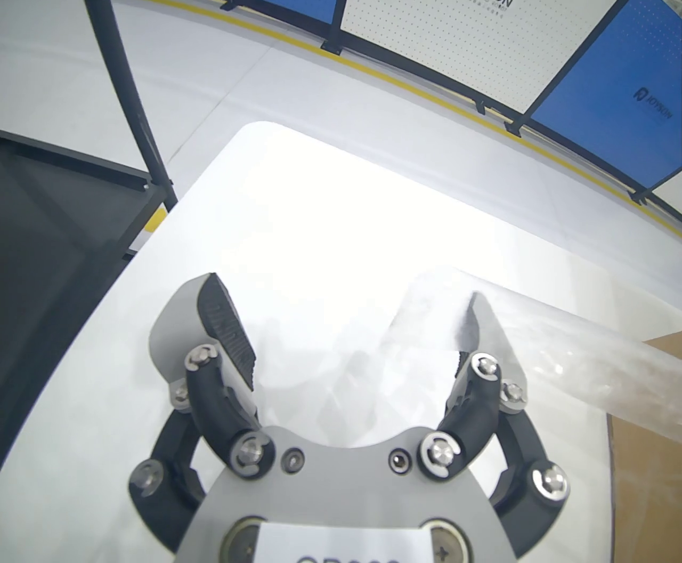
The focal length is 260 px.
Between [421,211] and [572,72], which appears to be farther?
[572,72]

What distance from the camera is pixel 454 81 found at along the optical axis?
174.3cm

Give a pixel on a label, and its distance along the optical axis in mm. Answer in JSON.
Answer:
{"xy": [342, 544], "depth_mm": 49}

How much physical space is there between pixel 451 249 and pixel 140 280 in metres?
0.264

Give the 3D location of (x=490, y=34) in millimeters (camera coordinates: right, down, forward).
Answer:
(904, -1559, 1465)

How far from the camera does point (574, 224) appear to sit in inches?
62.91

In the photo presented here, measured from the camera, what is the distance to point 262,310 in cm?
17.9

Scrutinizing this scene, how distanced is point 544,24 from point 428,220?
2161 mm

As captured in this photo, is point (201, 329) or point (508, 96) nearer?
point (201, 329)

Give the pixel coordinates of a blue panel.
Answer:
(652, 101)

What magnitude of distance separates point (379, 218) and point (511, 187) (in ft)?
5.586

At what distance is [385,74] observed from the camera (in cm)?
168.4

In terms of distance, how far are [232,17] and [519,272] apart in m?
2.223

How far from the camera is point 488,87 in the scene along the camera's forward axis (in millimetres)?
1739

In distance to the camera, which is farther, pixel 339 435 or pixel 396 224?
pixel 396 224

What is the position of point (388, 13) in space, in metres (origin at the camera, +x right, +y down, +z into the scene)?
(0.249, -1.651, 1.452)

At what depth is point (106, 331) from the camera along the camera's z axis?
14.6 centimetres

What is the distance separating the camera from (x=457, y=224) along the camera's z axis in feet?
0.919

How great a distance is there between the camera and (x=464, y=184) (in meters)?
1.398
